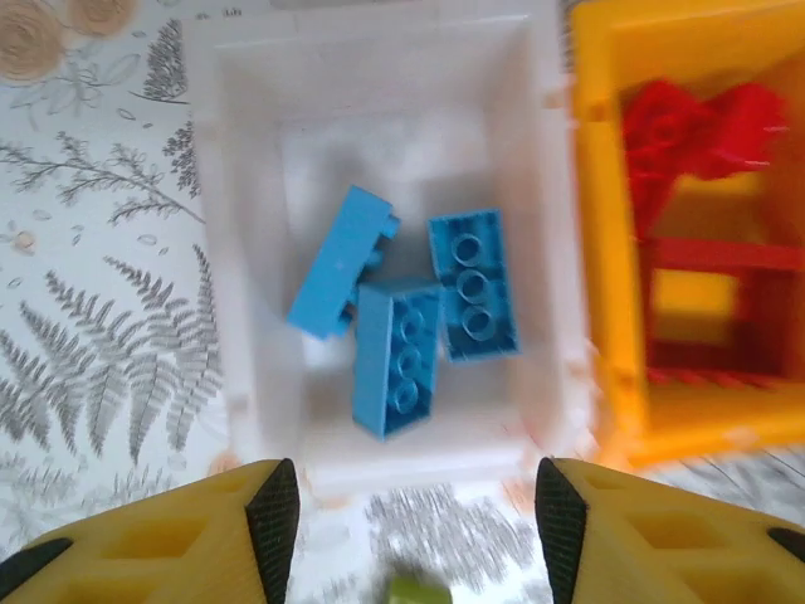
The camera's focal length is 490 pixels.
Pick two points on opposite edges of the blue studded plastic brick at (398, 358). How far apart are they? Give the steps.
Actual size ≈ 3.6 cm
Opposite edges: (356, 356), (435, 361)
Apparent size = √((435 − 356)² + (361 − 356)²) = 79 px
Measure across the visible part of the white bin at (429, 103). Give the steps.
Actual size ≈ 11.8 cm
Opposite edges: (212, 261), (575, 227)
Apparent size = √((575 − 212)² + (261 − 227)²) = 365 px
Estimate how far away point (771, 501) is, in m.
0.246
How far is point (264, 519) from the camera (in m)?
0.076
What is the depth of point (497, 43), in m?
0.165
